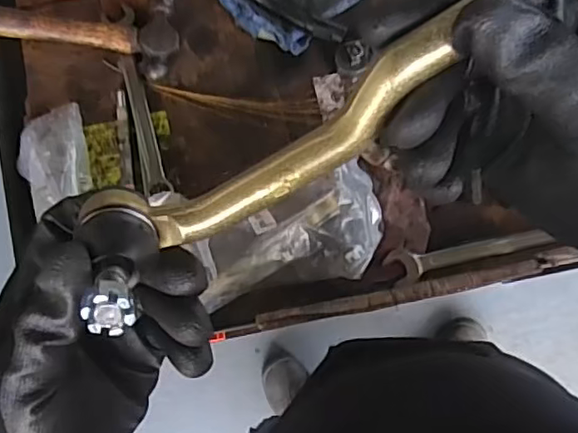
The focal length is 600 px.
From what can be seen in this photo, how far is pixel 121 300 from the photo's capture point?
204mm

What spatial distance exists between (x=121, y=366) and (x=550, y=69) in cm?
21.9

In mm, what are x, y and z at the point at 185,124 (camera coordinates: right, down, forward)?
(-109, -96, 618)

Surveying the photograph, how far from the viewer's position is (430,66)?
0.759 feet

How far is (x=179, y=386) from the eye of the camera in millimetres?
1329

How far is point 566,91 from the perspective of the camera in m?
0.22

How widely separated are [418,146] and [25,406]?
18.4 cm

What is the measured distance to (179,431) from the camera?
1.32 metres

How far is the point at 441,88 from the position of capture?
0.24 metres

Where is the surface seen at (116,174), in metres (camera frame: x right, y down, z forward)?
(-0.178, -0.042, 0.598)

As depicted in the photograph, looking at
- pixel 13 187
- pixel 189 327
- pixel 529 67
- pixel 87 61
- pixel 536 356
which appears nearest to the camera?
pixel 529 67

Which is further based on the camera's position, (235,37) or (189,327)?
(235,37)

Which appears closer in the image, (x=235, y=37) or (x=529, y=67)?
(x=529, y=67)

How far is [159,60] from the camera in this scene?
1.994 feet

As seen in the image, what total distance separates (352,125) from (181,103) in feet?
1.36

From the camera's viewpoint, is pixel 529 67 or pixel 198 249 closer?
pixel 529 67

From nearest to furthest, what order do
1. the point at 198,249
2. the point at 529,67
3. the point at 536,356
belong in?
the point at 529,67, the point at 198,249, the point at 536,356

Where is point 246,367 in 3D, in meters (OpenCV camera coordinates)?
(-0.102, 0.350, 1.366)

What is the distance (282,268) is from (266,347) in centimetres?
85.9

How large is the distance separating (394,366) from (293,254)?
133mm

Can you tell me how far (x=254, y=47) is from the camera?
62.8 cm

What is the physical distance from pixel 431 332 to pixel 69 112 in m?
1.04

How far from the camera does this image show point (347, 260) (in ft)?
1.83
